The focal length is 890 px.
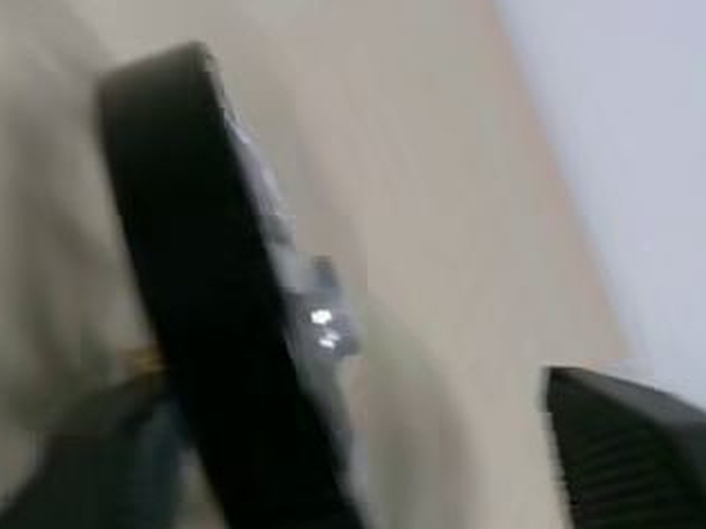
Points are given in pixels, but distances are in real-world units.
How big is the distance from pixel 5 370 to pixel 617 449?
7.8 cm

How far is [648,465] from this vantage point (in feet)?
0.26

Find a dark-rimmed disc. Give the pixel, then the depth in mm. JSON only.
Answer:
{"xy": [240, 348], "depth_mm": 93}

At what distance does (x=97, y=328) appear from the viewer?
0.447 feet

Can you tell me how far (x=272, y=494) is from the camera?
9.8 cm

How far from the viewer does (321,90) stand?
277mm

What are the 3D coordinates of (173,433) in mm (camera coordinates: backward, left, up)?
(-98, 20, -19)

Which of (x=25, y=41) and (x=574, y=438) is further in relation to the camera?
(x=25, y=41)

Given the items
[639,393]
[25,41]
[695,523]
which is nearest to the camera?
[695,523]

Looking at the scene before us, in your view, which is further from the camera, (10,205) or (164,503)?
(10,205)

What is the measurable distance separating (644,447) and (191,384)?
0.149 ft

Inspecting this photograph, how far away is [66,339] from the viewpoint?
0.13 meters

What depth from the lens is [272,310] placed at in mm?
93

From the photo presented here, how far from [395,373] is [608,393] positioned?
0.561 ft

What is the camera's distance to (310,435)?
9.6 centimetres

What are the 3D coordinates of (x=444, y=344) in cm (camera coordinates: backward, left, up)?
(-32.0, -3.2, -2.9)

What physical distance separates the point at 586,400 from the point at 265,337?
37 millimetres

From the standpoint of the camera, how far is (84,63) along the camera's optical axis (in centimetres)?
15.8
